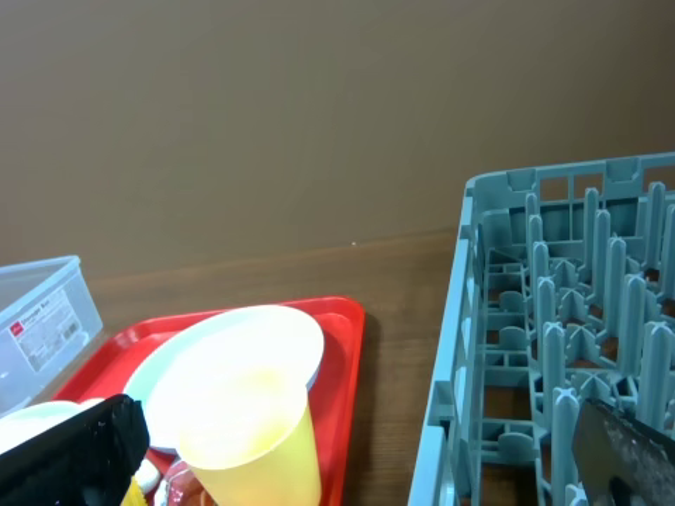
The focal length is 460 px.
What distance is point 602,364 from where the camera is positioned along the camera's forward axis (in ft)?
1.062

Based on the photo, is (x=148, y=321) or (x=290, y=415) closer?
(x=290, y=415)

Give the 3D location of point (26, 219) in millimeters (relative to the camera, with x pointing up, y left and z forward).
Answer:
(52, 487, 727)

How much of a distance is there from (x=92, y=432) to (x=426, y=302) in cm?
41.7

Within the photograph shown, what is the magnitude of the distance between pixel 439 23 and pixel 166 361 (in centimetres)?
46.7

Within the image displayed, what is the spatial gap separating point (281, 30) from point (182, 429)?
462 mm

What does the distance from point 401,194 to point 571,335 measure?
317 mm

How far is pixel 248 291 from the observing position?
23.13 inches

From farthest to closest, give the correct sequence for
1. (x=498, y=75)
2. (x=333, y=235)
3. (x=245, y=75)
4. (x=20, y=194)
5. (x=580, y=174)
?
(x=20, y=194), (x=333, y=235), (x=245, y=75), (x=498, y=75), (x=580, y=174)

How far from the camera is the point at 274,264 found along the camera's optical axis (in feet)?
2.119

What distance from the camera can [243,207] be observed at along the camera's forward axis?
651mm

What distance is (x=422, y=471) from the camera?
0.594 ft

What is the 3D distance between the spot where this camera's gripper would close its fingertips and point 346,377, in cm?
30.3

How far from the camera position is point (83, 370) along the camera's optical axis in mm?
480

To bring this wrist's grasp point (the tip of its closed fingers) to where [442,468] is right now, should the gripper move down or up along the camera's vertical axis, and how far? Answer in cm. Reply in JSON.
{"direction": "down", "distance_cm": 5.6}

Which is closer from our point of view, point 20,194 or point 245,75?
point 245,75

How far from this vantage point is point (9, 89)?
2.084ft

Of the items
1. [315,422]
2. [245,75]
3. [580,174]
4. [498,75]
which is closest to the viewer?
[315,422]

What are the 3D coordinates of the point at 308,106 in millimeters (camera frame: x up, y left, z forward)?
(185, 36, 574)

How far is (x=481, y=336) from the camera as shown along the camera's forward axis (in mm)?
359

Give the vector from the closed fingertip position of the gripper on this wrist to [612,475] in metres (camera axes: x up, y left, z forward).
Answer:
(-0.005, -0.046, -0.016)

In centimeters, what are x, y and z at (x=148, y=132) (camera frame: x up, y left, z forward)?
(16.3, 25.6, 62.7)

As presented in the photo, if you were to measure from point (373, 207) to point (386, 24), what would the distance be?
22.3 cm

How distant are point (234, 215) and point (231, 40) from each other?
23.1 centimetres

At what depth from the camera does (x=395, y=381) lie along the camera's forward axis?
1.244 ft

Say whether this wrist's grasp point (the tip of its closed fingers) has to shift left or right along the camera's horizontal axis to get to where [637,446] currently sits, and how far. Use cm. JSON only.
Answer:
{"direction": "right", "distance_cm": 4.5}

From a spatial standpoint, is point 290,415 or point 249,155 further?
point 249,155
